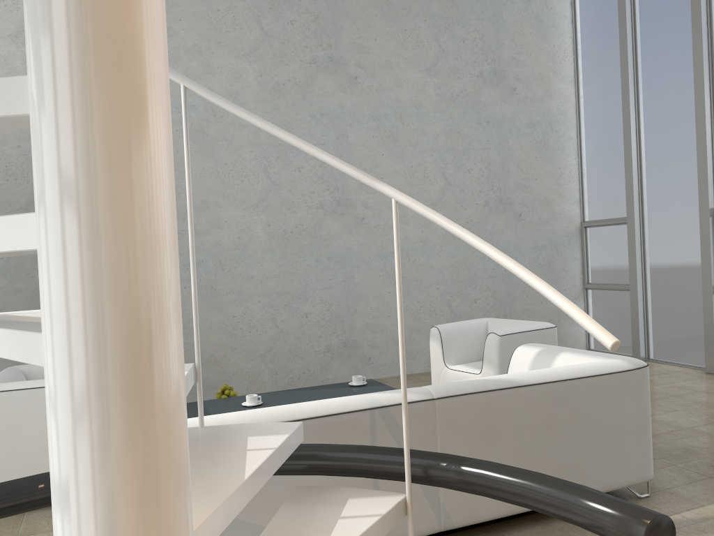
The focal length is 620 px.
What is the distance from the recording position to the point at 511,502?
1.69 m

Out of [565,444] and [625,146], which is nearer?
[565,444]

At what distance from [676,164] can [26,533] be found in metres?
6.50

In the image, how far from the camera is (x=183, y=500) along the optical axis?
93cm

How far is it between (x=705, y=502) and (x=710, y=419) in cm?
165

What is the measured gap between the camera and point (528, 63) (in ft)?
24.4

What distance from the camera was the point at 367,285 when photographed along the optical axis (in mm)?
6633

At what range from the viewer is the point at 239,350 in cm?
610

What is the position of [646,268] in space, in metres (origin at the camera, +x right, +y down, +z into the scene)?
(3.23, 0.00, 6.89)

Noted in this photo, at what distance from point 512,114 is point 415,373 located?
3.26 metres

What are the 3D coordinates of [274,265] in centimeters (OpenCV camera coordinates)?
(-83, -2, 624)

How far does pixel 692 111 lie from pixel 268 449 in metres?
6.23

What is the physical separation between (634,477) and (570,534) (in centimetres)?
54

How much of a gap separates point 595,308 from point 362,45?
13.8 feet

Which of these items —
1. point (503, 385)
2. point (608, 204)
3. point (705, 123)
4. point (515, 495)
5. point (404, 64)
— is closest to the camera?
point (515, 495)

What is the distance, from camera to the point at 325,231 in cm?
645

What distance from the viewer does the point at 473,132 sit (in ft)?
23.4

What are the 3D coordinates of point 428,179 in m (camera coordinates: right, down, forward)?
(0.80, -0.99, 6.92)

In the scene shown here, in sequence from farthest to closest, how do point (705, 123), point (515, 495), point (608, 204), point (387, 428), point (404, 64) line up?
point (608, 204) > point (404, 64) > point (705, 123) > point (387, 428) > point (515, 495)

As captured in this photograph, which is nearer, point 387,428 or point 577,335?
point 387,428

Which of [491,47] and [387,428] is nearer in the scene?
[387,428]

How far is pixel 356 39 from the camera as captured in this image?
6596mm

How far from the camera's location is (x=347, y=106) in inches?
258
